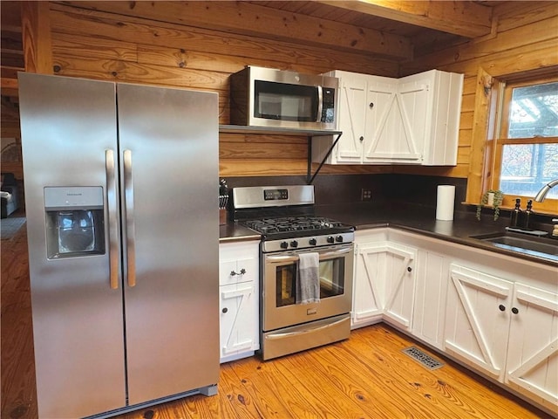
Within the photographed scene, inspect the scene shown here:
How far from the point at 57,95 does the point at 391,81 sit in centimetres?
248

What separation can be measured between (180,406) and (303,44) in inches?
108

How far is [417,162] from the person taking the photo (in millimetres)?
3033

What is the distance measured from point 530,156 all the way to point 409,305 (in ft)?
4.56

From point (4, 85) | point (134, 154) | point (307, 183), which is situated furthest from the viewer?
point (307, 183)

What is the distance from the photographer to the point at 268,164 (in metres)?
3.04

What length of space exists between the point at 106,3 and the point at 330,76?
5.28 feet

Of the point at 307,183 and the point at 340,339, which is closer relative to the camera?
the point at 340,339

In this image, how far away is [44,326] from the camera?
171cm

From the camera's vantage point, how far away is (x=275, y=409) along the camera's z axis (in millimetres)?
2018

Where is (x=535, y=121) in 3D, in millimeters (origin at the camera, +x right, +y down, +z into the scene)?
(1833, -626, 2629)

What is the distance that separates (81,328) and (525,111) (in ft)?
10.4

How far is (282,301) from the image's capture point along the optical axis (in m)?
2.47

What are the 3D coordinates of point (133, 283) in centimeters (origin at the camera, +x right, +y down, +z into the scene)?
(-73, 37, 184)

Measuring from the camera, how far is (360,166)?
3.48 meters

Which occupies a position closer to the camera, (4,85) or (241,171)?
(4,85)

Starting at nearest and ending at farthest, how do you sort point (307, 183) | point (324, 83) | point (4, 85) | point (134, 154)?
1. point (134, 154)
2. point (4, 85)
3. point (324, 83)
4. point (307, 183)

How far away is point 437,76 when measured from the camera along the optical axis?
2.87m

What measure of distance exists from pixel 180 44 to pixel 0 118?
81.7 inches

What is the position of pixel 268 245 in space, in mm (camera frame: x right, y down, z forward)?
(-64, 231, 2348)

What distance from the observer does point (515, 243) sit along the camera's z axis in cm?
246

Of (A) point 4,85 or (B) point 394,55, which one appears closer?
(A) point 4,85

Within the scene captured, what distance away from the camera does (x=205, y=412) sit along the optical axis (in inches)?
78.7
